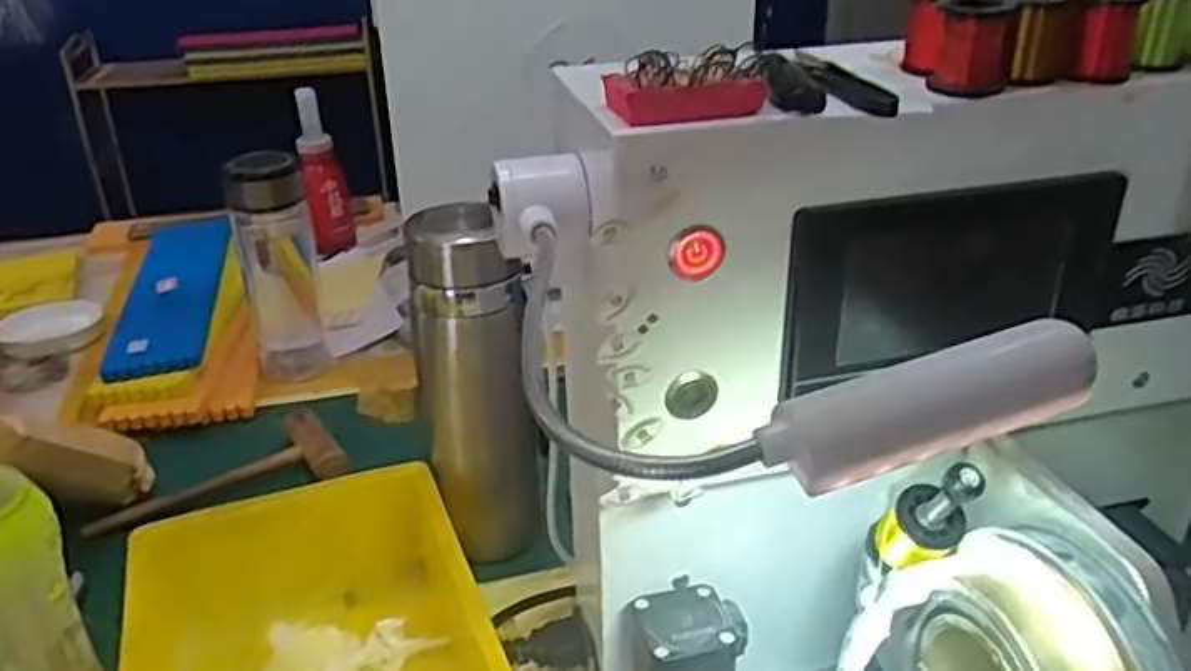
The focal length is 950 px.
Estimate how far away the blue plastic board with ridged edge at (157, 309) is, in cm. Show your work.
Edges: (226, 216), (104, 383)
Physical size across the view ≈ 20.8 cm
Size in pixels = √((226 − 104)² + (383 − 216)²) = 207 px
Depth = focal length × physical size ÷ size in pixels = 950 × 20.8 ÷ 207 = 95.5 cm
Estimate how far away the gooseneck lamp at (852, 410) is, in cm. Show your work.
Edges: (491, 192), (1091, 394)
Physical size across the view ≈ 19.8 cm
Size in pixels = √((1091 − 491)² + (394 − 192)²) = 633 px
Depth = focal length × physical size ÷ size in pixels = 950 × 19.8 ÷ 633 = 29.7 cm
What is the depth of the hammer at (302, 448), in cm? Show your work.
Edges: (80, 529), (349, 463)
Physical size across the view ≈ 21.0 cm
Size in pixels = √((349 − 80)² + (529 − 463)²) = 277 px
Depth = focal length × physical size ÷ size in pixels = 950 × 21.0 ÷ 277 = 72.0 cm
